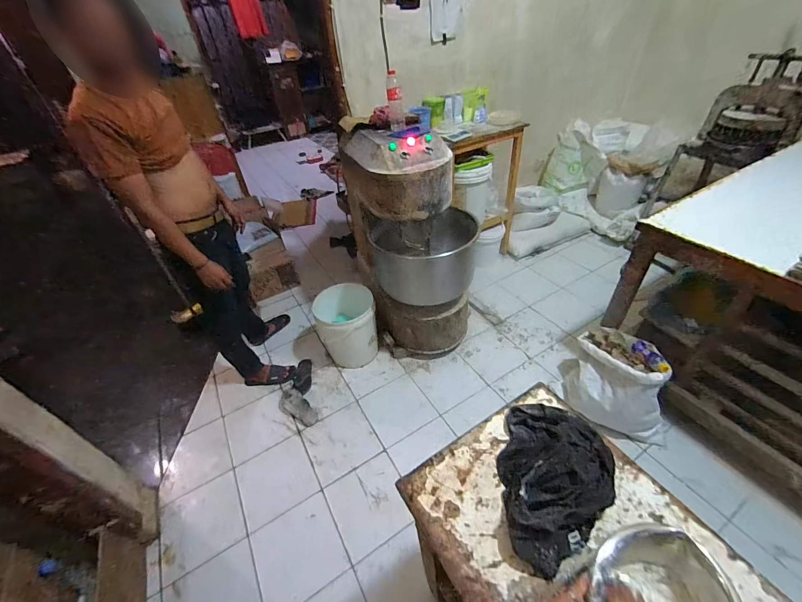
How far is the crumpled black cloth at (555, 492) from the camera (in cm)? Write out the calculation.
Endpoints: (517, 404), (551, 579)
True size ~ 31.1 cm
Size in pixels = sqrt((551 - 517)**2 + (579 - 404)**2) = 178 px
Focal length ~ 340 px
Depth = focal length * true size / size in pixels = 340 * 31.1 / 178 = 59.4 cm
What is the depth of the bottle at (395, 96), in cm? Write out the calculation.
Endpoints: (390, 69), (399, 131)
True size ~ 26.5 cm
Size in pixels = sqrt((399 - 390)**2 + (131 - 69)**2) = 63 px
Depth = focal length * true size / size in pixels = 340 * 26.5 / 63 = 143.0 cm
